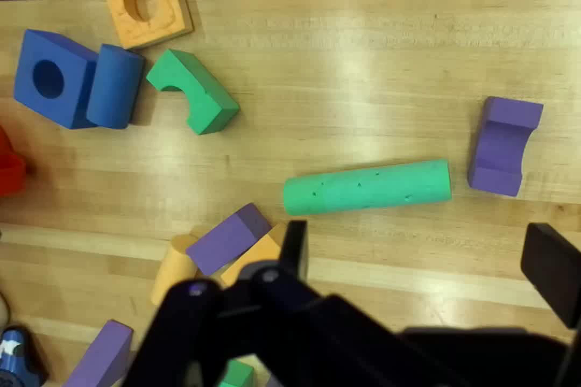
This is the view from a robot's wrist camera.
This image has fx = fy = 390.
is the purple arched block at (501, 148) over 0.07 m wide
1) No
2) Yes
1) No
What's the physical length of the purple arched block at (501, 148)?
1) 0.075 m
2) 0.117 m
1) 0.075 m
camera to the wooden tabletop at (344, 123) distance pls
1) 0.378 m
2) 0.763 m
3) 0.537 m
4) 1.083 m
1) 0.378 m
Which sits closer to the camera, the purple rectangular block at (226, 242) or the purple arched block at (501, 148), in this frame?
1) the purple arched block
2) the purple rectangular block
1) the purple arched block
